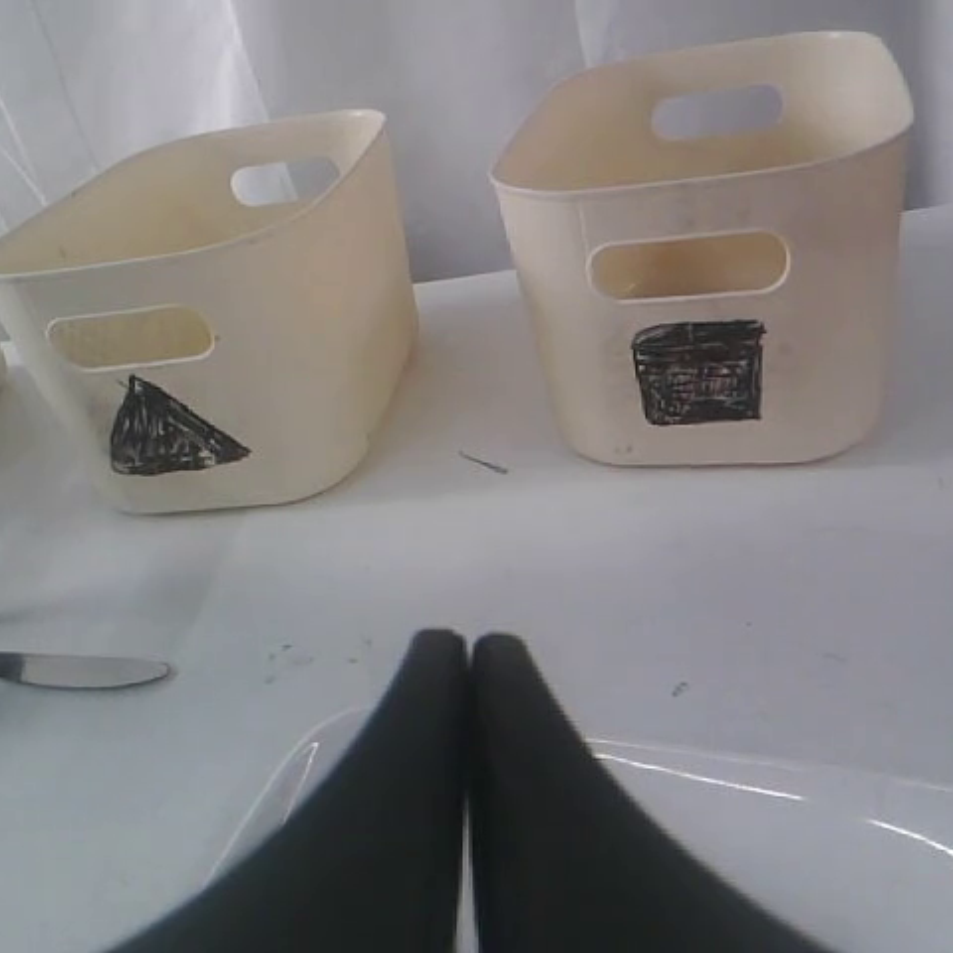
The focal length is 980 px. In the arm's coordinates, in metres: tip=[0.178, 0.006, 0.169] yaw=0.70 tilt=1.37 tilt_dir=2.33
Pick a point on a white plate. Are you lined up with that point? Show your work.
White plate: pixel (946, 844)
Where the gripper would land if lowered vertically: below the picture
Offset right in the picture ≈ 0.107 m
Offset up in the picture ≈ 0.109 m
Picture right, in the arm's axes = (cos(yaw), sin(yaw)) = (cos(0.70), sin(0.70)) = (0.765, 0.644)
Picture up, in the arm's axes = (-sin(yaw), cos(yaw)) = (-0.644, 0.765)
Move = offset right × picture right + offset up × picture up = 0.107 × (0.765, 0.644) + 0.109 × (-0.644, 0.765) = (0.012, 0.152) m
Target = tip + move = (0.178, 0.006) + (0.012, 0.152) = (0.190, 0.158) m
Distance to move = √(0.012² + 0.152²) = 0.152 m
Lined up (within 0.02 m)? 0.152 ≥ 0.02, so no
